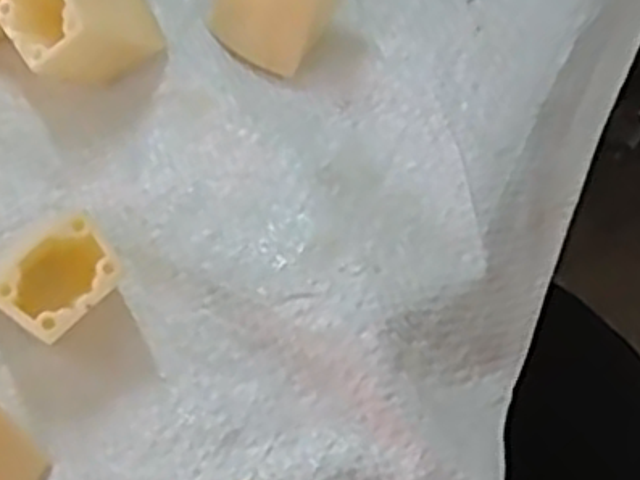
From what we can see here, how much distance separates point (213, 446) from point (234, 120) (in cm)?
10.9

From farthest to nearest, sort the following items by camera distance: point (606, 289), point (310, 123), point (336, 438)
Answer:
point (606, 289), point (310, 123), point (336, 438)

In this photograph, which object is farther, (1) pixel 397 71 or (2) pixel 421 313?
(1) pixel 397 71

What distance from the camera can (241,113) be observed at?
333 millimetres

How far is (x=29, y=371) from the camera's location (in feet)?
0.976

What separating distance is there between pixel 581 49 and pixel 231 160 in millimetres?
135

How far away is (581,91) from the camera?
365 mm

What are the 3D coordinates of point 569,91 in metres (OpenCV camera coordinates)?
(0.089, -0.053, 0.359)

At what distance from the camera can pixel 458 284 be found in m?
0.311

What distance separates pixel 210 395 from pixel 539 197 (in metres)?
0.133

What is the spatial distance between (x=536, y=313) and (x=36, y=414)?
163mm

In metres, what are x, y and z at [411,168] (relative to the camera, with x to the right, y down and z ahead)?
(0.030, -0.023, 0.328)

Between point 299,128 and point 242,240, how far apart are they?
4.6cm

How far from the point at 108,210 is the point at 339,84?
0.292 feet

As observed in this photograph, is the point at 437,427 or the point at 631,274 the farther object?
the point at 631,274

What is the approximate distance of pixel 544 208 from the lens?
0.347 meters

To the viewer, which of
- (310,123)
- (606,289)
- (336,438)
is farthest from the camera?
(606,289)

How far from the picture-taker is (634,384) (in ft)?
1.748

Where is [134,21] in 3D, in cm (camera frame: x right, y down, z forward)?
(-6.3, -7.4, 33.5)

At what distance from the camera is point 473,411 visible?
30.8cm

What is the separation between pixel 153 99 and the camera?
1.106 ft

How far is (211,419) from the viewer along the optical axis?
0.290 metres

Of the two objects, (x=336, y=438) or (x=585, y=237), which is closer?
(x=336, y=438)
